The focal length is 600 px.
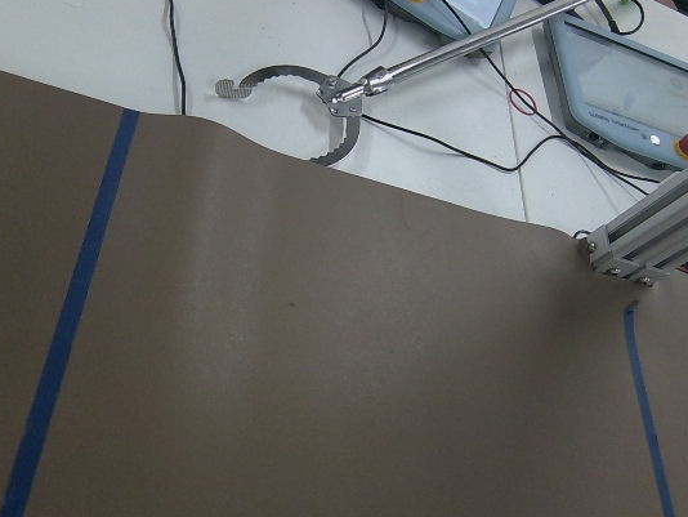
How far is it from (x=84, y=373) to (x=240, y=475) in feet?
0.310

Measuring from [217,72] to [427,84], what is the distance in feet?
0.833

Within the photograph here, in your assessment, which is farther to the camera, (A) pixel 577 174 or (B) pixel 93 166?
(A) pixel 577 174

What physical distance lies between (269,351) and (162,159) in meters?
0.142

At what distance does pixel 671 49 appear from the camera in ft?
3.240

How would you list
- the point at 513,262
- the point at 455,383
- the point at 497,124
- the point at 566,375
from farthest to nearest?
the point at 497,124 → the point at 513,262 → the point at 566,375 → the point at 455,383

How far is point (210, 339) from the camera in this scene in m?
0.336

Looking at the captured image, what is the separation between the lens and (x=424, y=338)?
0.393m

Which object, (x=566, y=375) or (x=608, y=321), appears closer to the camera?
(x=566, y=375)

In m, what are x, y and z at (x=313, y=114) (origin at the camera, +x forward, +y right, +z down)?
(0.603, -0.030, -0.145)

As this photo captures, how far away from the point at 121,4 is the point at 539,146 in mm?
487

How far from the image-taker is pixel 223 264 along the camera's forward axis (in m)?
0.362

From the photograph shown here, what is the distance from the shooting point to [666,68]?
2.944 ft

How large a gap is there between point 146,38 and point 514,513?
1.654 feet

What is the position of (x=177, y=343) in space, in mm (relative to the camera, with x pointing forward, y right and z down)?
(328, -91, 47)

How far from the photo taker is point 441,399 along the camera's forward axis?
37.6 centimetres

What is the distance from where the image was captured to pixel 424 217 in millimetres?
447

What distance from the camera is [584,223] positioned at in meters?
0.689

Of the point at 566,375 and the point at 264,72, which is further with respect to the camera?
the point at 264,72

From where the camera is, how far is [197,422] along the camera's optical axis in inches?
12.27

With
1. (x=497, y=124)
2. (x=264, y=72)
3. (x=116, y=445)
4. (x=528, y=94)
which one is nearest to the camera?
(x=116, y=445)

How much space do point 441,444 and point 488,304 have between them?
0.376 ft

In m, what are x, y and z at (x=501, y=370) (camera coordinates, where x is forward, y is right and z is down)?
(0.405, 0.107, 0.076)
